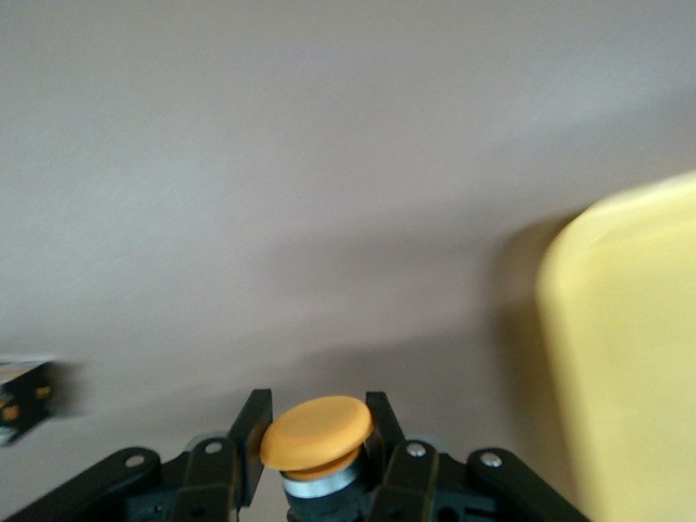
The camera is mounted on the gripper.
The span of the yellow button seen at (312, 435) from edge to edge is 3.6 centimetres.
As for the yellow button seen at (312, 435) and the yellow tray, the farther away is the yellow tray.
